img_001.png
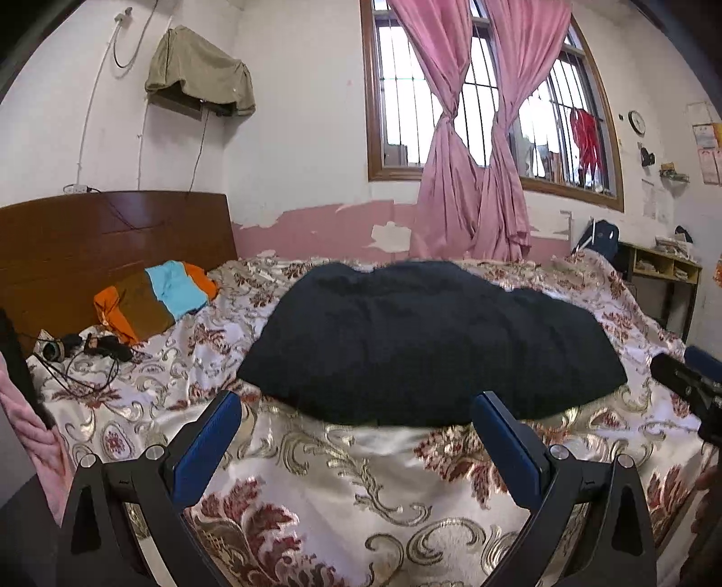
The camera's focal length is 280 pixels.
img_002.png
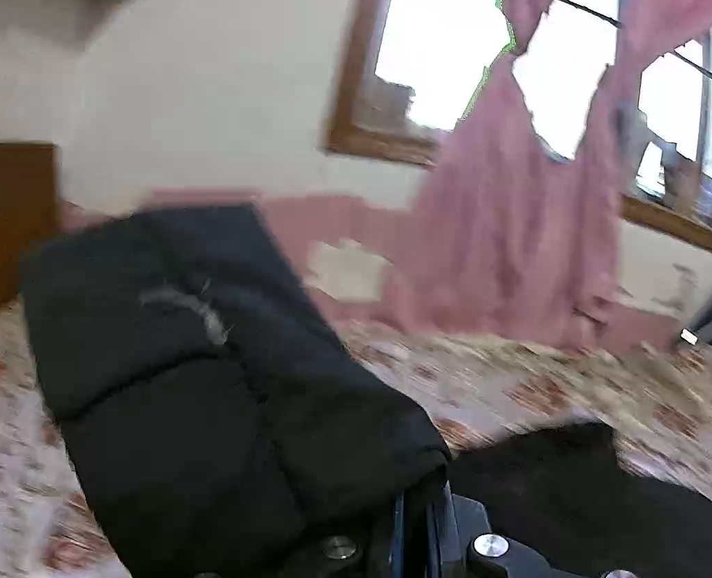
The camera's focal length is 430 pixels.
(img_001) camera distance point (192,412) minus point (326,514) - 93 mm
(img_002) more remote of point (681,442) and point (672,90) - point (672,90)
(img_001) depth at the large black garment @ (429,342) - 291 mm
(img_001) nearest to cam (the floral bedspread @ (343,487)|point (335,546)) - point (335,546)
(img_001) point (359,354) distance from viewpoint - 287 mm
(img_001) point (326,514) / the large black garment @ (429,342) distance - 201 mm
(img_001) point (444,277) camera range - 397 mm
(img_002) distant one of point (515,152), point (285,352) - point (515,152)
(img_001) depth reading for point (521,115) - 1118 mm
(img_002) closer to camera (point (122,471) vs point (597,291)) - point (122,471)
